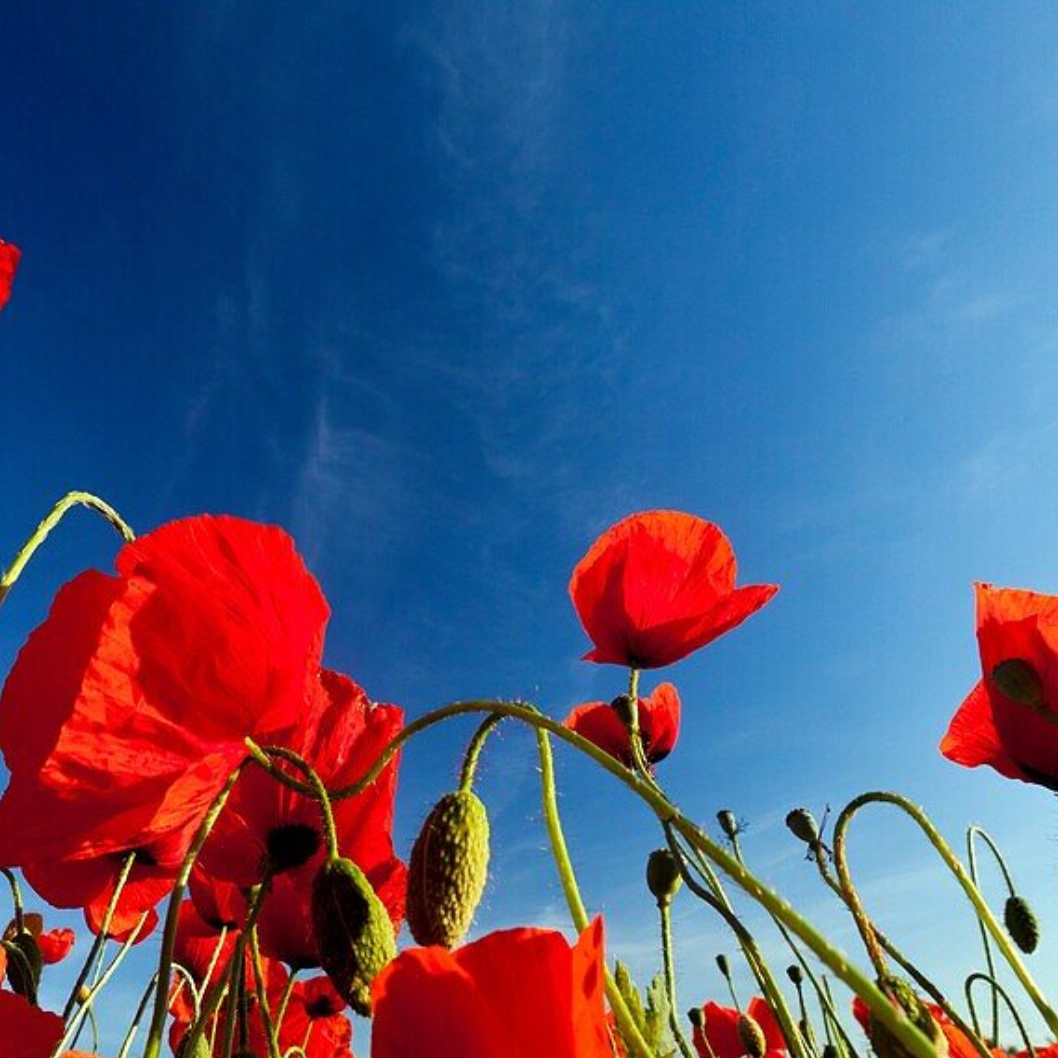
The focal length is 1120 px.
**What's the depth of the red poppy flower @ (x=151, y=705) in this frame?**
7.8 inches

